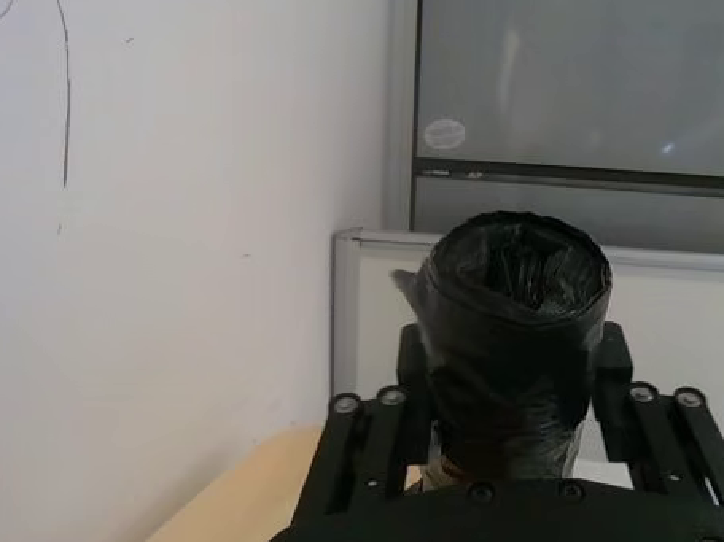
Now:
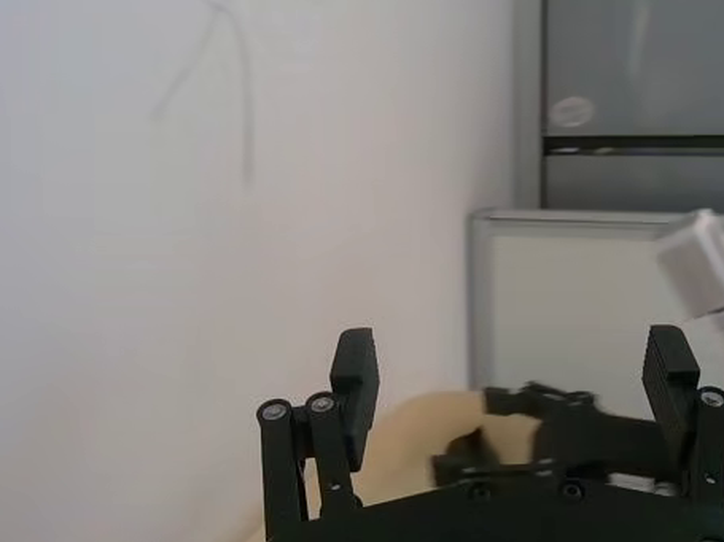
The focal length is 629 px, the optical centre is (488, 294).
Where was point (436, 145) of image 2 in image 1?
[301, 158]
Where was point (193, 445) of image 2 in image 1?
out of view
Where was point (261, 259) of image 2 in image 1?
[81, 276]
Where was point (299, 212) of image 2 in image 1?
[134, 222]
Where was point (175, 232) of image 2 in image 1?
out of view
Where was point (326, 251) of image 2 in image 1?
[167, 269]
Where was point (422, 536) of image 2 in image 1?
on the gripper
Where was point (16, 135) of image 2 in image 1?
out of view
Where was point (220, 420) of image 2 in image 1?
[14, 472]
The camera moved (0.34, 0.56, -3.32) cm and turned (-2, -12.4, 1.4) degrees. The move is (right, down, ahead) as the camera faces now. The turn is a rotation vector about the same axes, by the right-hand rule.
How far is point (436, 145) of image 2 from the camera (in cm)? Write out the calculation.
Same point in image 1: (301, 158)
Lens distortion: small
Without the rotation = (301, 158) rotated by (2, 12.4, -1.4) degrees = (438, 143)
Shift in x = 438 - 436 = 2 px, too small to triangulate
Depth by eye ≈ 80.4 cm
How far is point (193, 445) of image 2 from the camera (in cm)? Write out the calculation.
Same point in image 1: out of view, so can't triangulate
Depth by eye ≈ 41.4 cm
